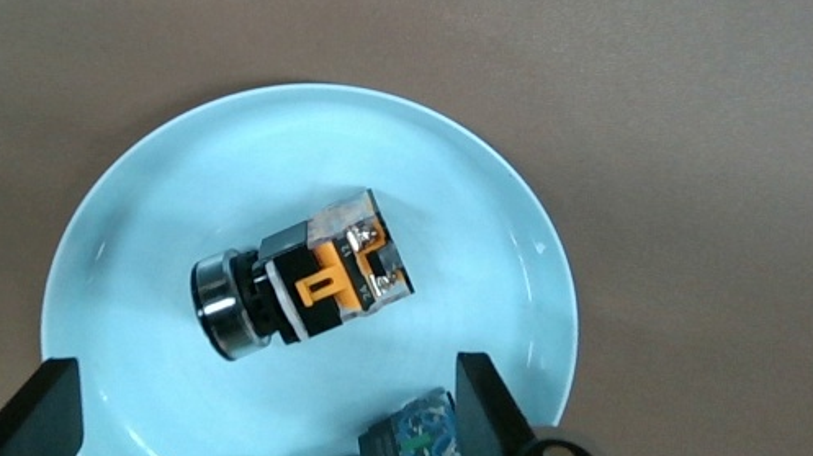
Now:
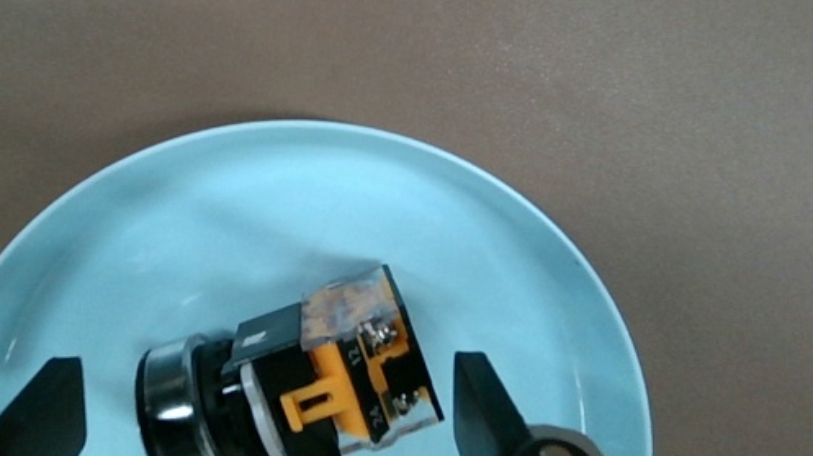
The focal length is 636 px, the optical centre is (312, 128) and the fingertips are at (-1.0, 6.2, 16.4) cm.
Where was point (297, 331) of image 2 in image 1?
[305, 237]
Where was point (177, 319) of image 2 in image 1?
[216, 241]
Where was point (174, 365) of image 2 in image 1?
[217, 270]
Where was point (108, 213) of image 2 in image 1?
[155, 168]
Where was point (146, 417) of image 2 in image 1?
[202, 308]
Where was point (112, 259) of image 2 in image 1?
[161, 202]
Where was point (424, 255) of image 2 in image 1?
[400, 181]
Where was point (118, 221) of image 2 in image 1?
[163, 173]
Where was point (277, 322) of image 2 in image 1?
[290, 234]
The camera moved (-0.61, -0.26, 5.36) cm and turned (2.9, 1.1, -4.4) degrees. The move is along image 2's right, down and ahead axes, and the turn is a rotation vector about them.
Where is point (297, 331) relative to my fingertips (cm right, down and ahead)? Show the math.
In image 1: (305, 237)
Lens distortion: small
Corrected for the turn = (305, 237) rotated by (-2.9, -1.1, 4.4) degrees = (283, 269)
Disparity in y = 269 - 331 = -62 px
Pixels from centre = 269 - 128 = 141 px
Depth = (focal length * move down - pixels from centre * move ahead) / disparity = (636 * (-0.26) - 141 * 5.36) / (-62) = (-165.36 - 755.76) / (-62) = -921.12 / (-62) = 14.9 cm
Right of the camera = (x - centre x) * depth / focal length = (297 - 312) * 14.9 / 636 = -0.4 cm
Down from the camera = (y - centre y) * depth / focal length = (331 - 128) * 14.9 / 636 = 4.8 cm
From the fingertips = (right, down, depth) - fingertips = (-0.4, 4.8, 14.9) - (-1.0, 6.2, 16.4) = (0.6, -1.4, -1.5) cm
Would the fingertips close on that exact spot? maybe
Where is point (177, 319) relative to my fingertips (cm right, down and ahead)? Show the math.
In image 1: (216, 241)
Lens distortion: small
Corrected for the turn = (216, 241) rotated by (-2.9, -1.1, 4.4) degrees = (193, 267)
Disparity in y = 267 - 319 = -52 px
Pixels from centre = 267 - 128 = 139 px
Depth = (focal length * move down - pixels from centre * move ahead) / disparity = (636 * (-0.26) - 139 * 5.36) / (-52) = (-165.36 - 745.04) / (-52) = -910.4 / (-52) = 17.5 cm
Right of the camera = (x - centre x) * depth / focal length = (177 - 312) * 17.5 / 636 = -3.7 cm
Down from the camera = (y - centre y) * depth / focal length = (319 - 128) * 17.5 / 636 = 5.3 cm
From the fingertips = (right, down, depth) - fingertips = (-3.7, 5.3, 17.5) - (-1.0, 6.2, 16.4) = (-2.7, -0.9, 1.1) cm
Would the fingertips close on that exact spot? maybe
